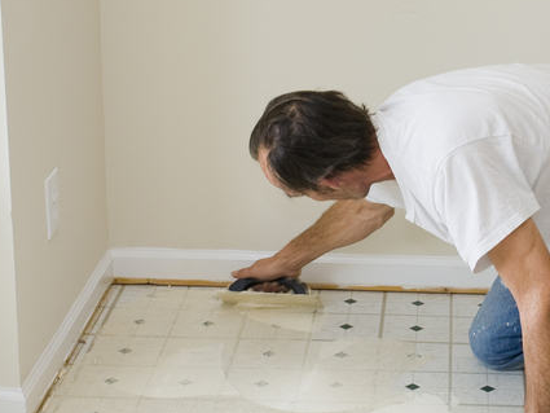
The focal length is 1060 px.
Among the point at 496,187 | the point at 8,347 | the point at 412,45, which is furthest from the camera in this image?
the point at 412,45

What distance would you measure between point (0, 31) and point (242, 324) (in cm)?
94

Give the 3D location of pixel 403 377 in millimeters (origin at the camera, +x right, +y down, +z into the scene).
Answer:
(279, 372, 2308)

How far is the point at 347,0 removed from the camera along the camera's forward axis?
8.39 ft

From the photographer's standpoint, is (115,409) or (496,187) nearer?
(496,187)

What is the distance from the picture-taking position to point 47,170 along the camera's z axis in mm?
2307

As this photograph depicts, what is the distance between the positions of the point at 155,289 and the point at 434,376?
32.9 inches

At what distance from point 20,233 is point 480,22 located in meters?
1.17

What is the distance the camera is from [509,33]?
8.28 ft

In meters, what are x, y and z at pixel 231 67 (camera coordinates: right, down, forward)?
(-0.11, -0.34, 2.65)

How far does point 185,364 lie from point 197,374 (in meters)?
0.06

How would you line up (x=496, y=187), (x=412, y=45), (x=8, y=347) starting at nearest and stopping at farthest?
1. (x=496, y=187)
2. (x=8, y=347)
3. (x=412, y=45)

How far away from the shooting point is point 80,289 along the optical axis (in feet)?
8.53

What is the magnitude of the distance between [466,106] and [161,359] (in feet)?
3.16

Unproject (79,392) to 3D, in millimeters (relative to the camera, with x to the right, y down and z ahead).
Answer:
(-409, 393, 2302)

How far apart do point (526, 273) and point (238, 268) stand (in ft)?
3.79

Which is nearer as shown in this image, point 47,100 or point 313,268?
point 47,100

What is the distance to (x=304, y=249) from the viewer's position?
2600mm

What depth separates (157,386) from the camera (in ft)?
7.58

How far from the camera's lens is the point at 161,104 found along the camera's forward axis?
2714mm

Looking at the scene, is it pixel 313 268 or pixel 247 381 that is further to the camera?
pixel 313 268

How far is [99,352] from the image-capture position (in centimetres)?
247

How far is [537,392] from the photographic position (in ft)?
5.98
